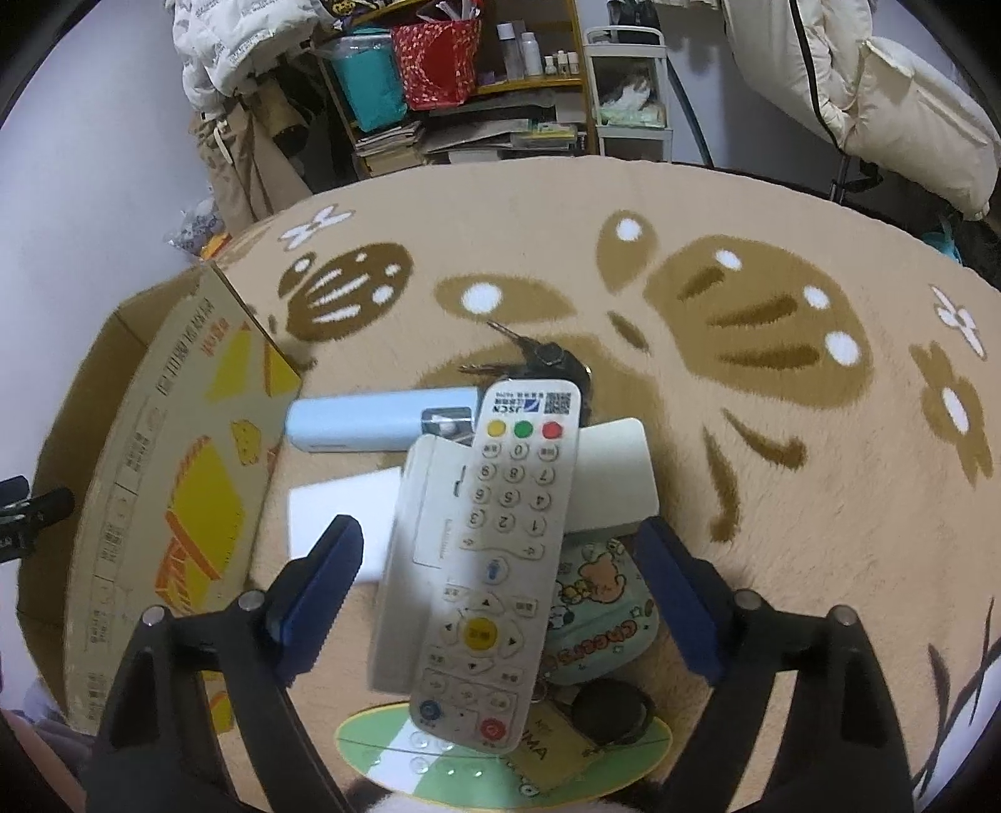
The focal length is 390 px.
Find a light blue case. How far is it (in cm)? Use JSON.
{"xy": [375, 426], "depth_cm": 18.7}
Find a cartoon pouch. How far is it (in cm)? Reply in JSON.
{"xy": [600, 613], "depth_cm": 12.4}
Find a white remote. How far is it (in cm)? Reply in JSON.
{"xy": [507, 551], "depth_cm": 13.0}
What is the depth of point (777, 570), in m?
0.129
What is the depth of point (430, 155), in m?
0.937
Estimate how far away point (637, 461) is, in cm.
15.1
